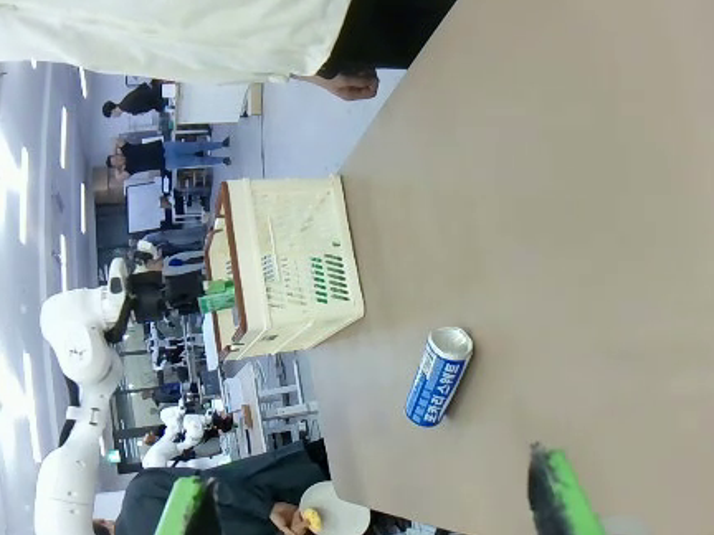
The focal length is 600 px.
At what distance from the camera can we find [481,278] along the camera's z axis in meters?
0.572

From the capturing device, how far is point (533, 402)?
497mm

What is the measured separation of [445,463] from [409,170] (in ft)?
1.147

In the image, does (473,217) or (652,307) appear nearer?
(652,307)

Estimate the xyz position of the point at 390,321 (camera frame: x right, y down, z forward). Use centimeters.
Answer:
(4.6, 7.2, 80.9)

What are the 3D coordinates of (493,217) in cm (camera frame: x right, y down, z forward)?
(12.6, -4.8, 54.7)

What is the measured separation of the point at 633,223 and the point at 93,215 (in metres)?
4.881

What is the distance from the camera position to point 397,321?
78.3cm

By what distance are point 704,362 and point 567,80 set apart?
0.231 metres

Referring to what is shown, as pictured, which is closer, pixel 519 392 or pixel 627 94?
pixel 627 94

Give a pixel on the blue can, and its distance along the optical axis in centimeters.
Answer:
[438,375], 59.9 centimeters

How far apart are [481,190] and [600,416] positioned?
243 millimetres

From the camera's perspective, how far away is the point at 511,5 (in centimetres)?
48.4

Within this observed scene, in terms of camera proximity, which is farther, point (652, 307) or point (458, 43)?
point (458, 43)

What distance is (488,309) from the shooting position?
0.562 m

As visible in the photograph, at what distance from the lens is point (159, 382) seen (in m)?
4.266

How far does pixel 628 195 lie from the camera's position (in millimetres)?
376

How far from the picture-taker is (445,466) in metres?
0.673
